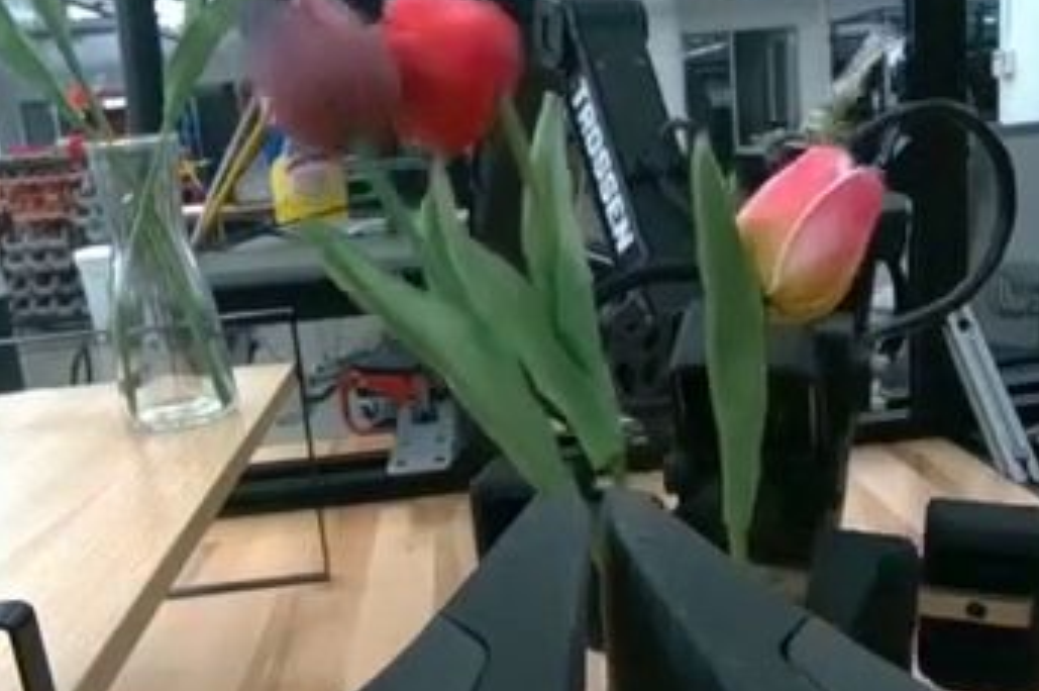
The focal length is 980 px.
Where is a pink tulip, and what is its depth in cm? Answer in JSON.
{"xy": [813, 231], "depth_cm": 28.5}
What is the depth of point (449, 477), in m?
0.77
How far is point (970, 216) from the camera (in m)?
0.77
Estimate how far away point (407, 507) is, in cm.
73.6
